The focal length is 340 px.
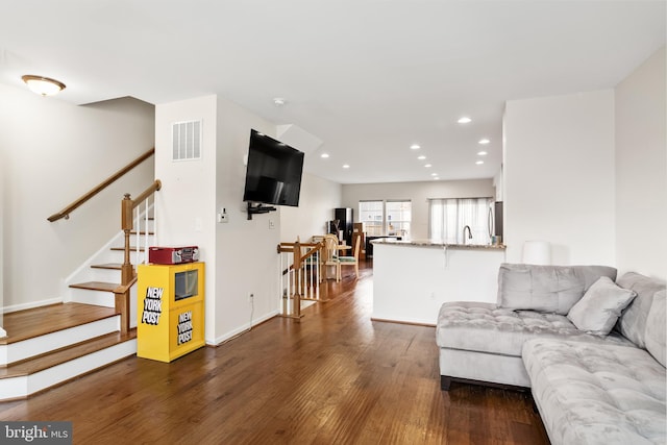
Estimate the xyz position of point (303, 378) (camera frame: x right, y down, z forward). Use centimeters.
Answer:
(-24, 124, 269)

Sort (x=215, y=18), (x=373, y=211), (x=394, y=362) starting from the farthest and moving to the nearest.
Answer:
(x=373, y=211) → (x=394, y=362) → (x=215, y=18)

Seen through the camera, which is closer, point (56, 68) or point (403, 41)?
point (403, 41)

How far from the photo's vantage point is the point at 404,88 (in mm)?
3186

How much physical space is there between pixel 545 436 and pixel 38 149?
4.99 meters

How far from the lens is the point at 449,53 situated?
8.32 feet

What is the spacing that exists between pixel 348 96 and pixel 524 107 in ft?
6.01

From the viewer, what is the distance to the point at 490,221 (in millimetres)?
7266

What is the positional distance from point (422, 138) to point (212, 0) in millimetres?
3768

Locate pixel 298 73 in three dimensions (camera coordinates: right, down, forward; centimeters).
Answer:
(-30, -127, 289)

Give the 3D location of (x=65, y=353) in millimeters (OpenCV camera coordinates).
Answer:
(-2155, 1054, 2713)

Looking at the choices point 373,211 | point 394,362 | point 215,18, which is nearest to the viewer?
point 215,18

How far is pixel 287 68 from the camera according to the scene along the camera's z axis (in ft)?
9.17

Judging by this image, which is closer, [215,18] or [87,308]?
[215,18]

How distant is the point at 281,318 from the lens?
14.4 feet

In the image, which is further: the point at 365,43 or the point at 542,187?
the point at 542,187

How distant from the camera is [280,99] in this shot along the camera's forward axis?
11.3ft

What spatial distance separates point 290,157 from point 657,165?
10.9 ft

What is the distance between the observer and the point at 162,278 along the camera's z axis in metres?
3.03

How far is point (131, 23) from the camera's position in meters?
2.15

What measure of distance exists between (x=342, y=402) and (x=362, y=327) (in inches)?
67.3

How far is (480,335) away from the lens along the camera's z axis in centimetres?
244

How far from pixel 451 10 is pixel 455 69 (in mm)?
838
